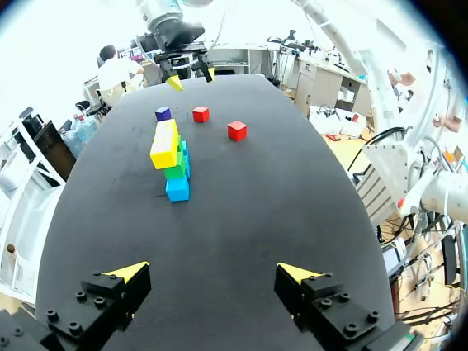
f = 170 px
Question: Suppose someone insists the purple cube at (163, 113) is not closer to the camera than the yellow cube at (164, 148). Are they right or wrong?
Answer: right

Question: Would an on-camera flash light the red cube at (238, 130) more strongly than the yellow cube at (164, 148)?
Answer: no

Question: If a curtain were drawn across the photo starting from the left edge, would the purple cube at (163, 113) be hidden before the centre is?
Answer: yes

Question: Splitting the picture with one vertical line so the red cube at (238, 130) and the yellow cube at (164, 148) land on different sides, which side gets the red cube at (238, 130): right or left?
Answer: right

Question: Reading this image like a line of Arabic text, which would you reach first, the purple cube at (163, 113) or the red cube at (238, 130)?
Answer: the red cube

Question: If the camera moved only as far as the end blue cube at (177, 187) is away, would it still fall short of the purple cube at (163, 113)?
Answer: yes

